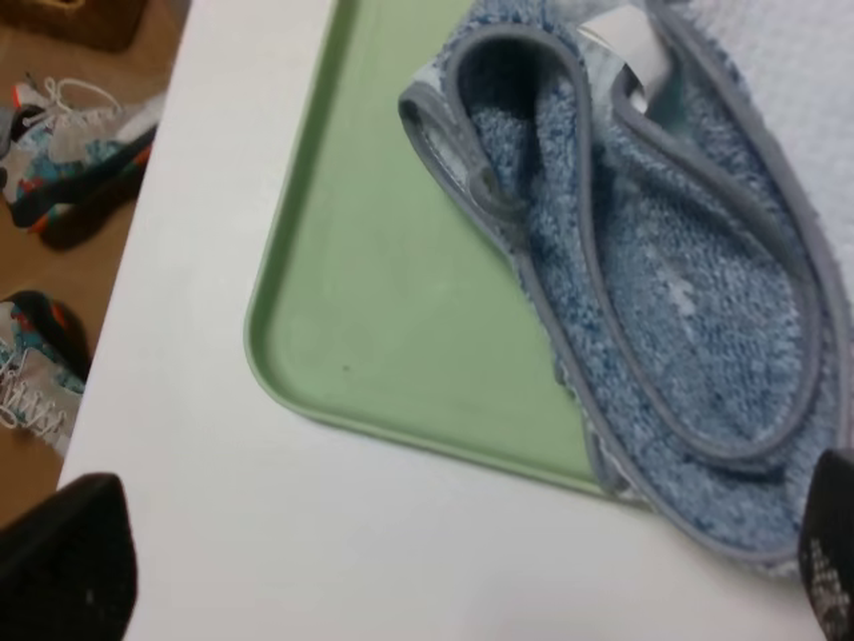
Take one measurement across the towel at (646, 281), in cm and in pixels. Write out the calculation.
Physical size ~ 8.7 cm
Opposite edges: (549, 336), (804, 193)
Size in the image = sqrt((804 - 549)**2 + (336 - 193)**2) = 292 px
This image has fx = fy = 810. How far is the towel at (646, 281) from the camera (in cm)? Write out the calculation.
Depth = focal length * physical size / size in the image = 810 * 8.7 / 292 = 24.1 cm
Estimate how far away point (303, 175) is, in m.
0.346
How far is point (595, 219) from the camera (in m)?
0.258
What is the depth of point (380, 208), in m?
0.340
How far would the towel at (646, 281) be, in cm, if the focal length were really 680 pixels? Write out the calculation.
Depth = focal length * physical size / size in the image = 680 * 8.7 / 292 = 20.3 cm
